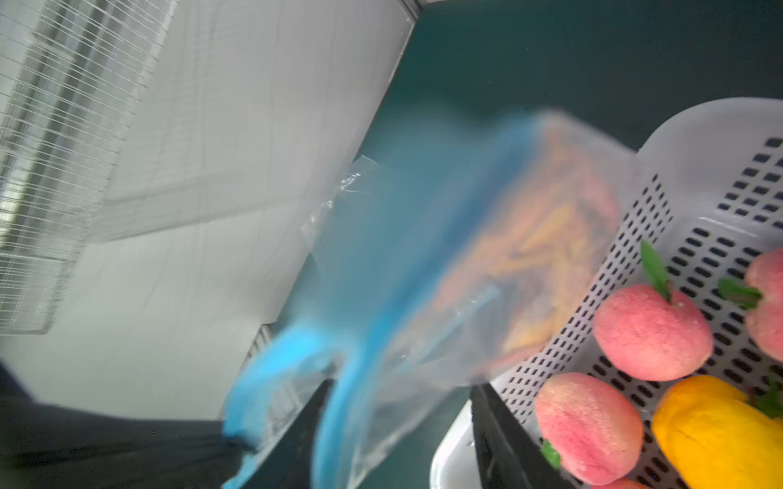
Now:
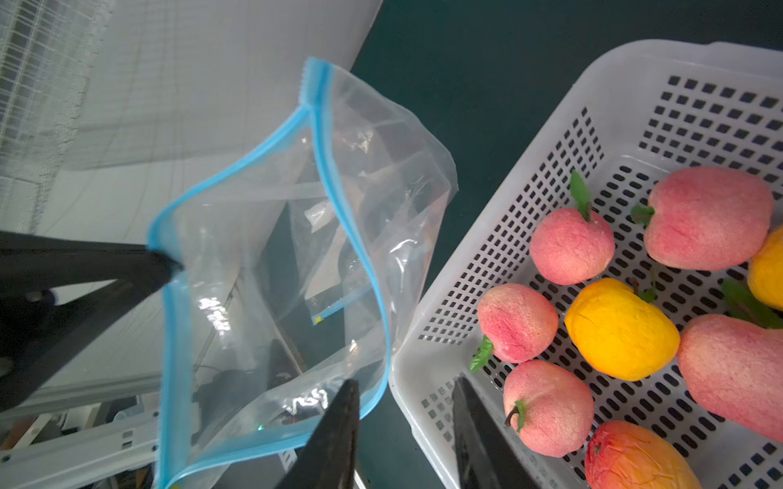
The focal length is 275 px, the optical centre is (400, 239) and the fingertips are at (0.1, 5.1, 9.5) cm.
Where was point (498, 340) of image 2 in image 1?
[571, 457]
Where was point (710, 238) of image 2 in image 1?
out of view
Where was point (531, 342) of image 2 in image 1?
[615, 463]
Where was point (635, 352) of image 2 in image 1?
out of view
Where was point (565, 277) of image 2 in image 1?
[650, 375]
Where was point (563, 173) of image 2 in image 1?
[630, 243]
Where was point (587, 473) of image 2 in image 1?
out of view
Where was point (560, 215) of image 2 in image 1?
[635, 297]
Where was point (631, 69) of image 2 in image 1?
[716, 130]
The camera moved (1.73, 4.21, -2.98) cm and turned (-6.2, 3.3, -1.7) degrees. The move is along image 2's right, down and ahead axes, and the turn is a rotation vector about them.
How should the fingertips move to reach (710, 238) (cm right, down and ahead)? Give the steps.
Match in image 1: out of view, so can't triangulate
Estimated depth ≈ 19.1 cm
Right of the camera = (x - centre x) * depth / focal length = (710 - 400) * 19.1 / 275 = 21.5 cm
Down from the camera = (y - centre y) * depth / focal length = (238 - 239) * 19.1 / 275 = -0.1 cm
Offset = (right, down, depth) - fingertips = (21.5, -0.1, 19.1) - (0.1, 5.1, 9.5) = (21.4, -5.2, 9.6) cm
Is that point where the fingertips would close? no
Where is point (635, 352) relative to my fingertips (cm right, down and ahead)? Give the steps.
Match in image 1: out of view, so can't triangulate
Estimated depth ≈ 20.2 cm
Right of the camera ≈ 17.2 cm
Down from the camera ≈ 7.8 cm
Offset = (right, down, depth) - fingertips = (17.2, 7.8, 20.2) - (0.1, 5.1, 9.5) = (17.1, 2.7, 10.7) cm
Is that point where the fingertips would close? no
